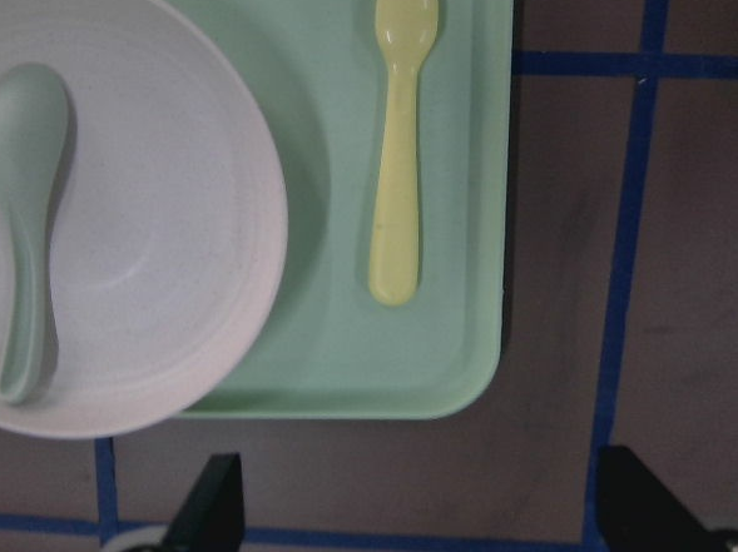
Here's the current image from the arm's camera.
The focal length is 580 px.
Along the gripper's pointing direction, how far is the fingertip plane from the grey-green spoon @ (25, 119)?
For the fingertips to be even with the grey-green spoon @ (25, 119), the arm must advance 9.5 cm.
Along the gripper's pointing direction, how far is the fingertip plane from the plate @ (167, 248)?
For the fingertips to be even with the plate @ (167, 248), the arm must advance 10.9 cm.
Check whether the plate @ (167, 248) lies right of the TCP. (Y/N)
N.
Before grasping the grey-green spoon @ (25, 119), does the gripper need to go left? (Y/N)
Y.
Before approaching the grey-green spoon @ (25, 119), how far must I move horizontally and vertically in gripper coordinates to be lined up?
In the tool frame, pointing the fingers straight at the grey-green spoon @ (25, 119) calls for a shift of 15.9 cm left and 10.5 cm up.
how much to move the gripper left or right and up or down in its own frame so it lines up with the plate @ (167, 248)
The sideways and vertical offset from the gripper's axis to the plate @ (167, 248) is 10.6 cm left and 4.9 cm up.
